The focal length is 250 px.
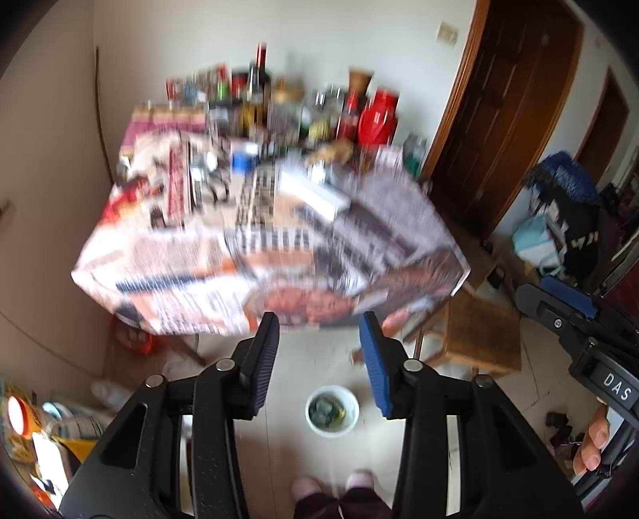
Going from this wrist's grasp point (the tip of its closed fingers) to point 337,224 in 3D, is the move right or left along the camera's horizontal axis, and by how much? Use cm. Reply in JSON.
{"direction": "right", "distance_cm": 3.2}

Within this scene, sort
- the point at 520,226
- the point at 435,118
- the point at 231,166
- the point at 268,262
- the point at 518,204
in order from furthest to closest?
1. the point at 518,204
2. the point at 520,226
3. the point at 435,118
4. the point at 231,166
5. the point at 268,262

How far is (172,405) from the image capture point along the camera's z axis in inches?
2.38

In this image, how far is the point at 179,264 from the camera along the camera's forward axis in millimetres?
343

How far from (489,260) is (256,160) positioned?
3.066ft

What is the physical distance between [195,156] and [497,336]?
1.035 m

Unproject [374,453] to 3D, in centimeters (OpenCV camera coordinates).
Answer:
(21.6, 77.6, 72.4)

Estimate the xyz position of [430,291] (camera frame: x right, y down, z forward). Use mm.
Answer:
(209, 64, 428)

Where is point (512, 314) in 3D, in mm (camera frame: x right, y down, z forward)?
(711, 212, 684)

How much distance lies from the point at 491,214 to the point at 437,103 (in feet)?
3.484

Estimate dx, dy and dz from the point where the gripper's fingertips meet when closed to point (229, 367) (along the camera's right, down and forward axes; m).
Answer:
(-0.031, 0.003, -0.056)

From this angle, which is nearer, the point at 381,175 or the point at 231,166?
the point at 231,166

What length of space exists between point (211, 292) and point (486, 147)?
6.238 ft

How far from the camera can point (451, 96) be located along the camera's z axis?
2.552 feet

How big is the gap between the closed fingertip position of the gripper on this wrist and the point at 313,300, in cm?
27.0

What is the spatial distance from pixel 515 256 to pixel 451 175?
85.1 cm

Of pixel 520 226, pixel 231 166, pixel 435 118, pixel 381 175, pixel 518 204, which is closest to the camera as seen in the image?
pixel 231 166

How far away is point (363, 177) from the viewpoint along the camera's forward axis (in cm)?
56.5

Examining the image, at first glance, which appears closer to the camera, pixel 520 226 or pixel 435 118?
pixel 435 118

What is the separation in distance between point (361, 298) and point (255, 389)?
1.157 feet

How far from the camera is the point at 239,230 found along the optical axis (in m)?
0.403

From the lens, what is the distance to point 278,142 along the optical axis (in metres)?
0.624

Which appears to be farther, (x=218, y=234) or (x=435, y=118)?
(x=435, y=118)

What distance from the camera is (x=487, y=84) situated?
1.105 metres

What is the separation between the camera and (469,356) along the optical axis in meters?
0.578

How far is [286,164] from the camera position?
1.832 ft

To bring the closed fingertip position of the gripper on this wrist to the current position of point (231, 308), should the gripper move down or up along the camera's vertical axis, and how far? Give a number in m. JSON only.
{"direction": "down", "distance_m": 0.051}
